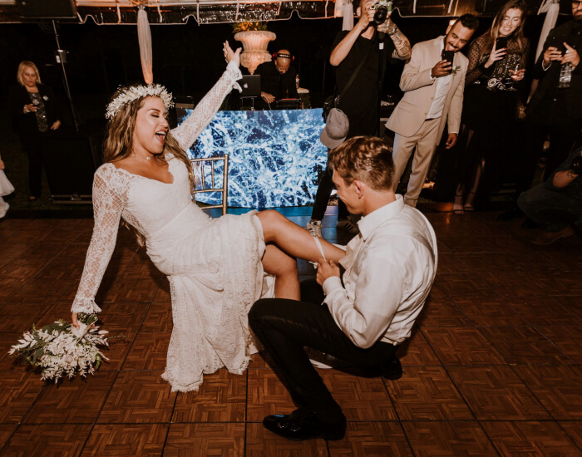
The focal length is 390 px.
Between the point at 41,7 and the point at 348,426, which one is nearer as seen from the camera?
the point at 348,426

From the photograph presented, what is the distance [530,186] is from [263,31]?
17.1 feet

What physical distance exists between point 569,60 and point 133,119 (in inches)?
146

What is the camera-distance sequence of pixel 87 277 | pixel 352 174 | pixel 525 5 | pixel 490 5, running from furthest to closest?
pixel 490 5 > pixel 525 5 > pixel 87 277 > pixel 352 174

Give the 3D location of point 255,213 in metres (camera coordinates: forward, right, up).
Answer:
(1.92, -0.17, 0.08)

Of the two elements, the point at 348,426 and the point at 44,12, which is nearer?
the point at 348,426

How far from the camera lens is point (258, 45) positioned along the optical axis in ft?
23.8

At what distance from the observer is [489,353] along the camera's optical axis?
2.23 m

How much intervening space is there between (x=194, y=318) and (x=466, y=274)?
7.06 ft

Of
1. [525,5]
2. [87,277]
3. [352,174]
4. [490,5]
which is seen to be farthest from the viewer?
[490,5]

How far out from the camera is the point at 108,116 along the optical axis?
2.11m

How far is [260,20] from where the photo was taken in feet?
20.0

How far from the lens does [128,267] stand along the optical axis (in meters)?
3.14

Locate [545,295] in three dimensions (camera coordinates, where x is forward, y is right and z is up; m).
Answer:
(2.79, 1.81, -0.47)

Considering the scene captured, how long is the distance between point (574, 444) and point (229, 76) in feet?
8.27

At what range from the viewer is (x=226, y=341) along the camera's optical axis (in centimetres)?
198

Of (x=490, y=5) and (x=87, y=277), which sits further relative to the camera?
(x=490, y=5)

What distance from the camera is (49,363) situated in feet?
6.06

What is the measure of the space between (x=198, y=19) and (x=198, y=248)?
17.5 ft

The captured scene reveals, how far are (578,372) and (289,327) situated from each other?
5.59ft

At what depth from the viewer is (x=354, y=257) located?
171 cm

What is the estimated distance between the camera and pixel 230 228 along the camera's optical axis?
185cm

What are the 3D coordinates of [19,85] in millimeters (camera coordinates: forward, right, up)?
(4344, -2991, 1571)
